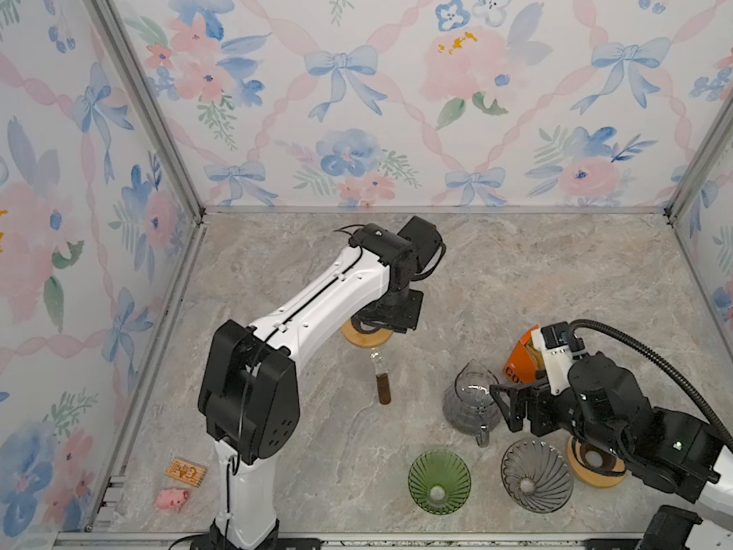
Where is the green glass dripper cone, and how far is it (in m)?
(439, 482), 0.827 m
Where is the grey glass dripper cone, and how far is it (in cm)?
(534, 472), 82.0 cm
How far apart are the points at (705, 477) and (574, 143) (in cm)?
81.2
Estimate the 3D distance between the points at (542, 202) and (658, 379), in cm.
51.2
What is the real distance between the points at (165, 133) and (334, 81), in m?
0.390
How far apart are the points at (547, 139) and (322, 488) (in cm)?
85.8
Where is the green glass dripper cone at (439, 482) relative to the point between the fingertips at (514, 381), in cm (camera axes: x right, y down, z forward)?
-11.2, 17.9, 5.3
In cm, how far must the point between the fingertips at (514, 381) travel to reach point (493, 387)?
5.4
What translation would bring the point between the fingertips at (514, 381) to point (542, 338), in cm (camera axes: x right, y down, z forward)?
2.1, -8.0, -8.3
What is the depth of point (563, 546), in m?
0.786
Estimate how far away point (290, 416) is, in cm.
52.4
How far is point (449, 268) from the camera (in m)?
1.133
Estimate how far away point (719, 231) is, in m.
1.119
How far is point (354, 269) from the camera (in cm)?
59.8
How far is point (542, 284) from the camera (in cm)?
111.3
